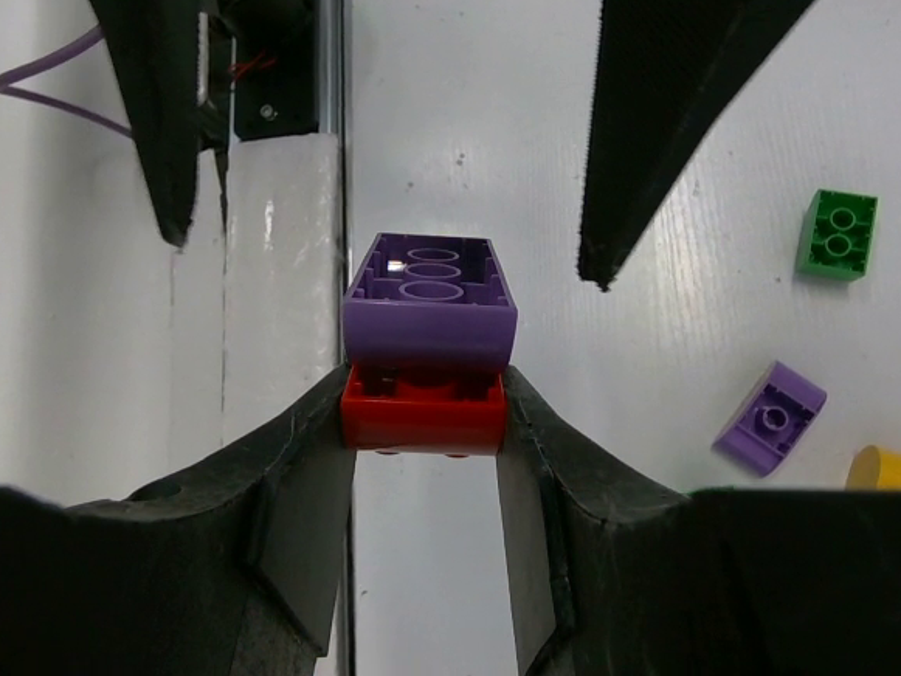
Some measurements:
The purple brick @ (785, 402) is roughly 34 millimeters across.
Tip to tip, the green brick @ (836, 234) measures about 51 millimeters.
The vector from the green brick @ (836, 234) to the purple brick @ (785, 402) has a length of 102 millimeters.
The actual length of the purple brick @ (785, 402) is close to 59 millimeters.
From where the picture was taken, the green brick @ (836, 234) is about 351 millimeters away.
